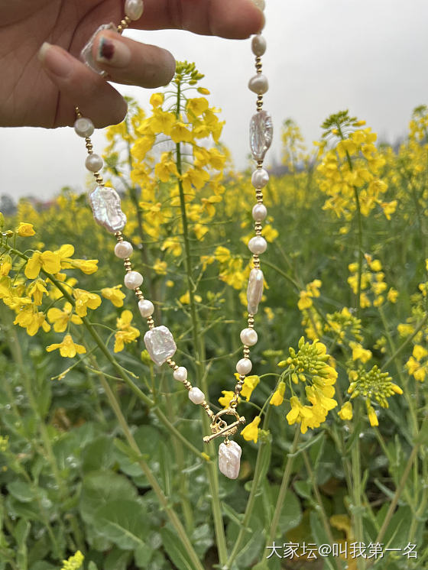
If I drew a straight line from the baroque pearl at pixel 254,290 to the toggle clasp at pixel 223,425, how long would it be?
roughly 2.7 inches

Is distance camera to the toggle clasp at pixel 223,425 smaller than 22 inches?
yes

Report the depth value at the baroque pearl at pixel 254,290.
roughly 10.7 inches

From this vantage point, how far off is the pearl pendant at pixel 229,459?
roughly 10.2 inches

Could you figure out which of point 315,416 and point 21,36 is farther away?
point 21,36

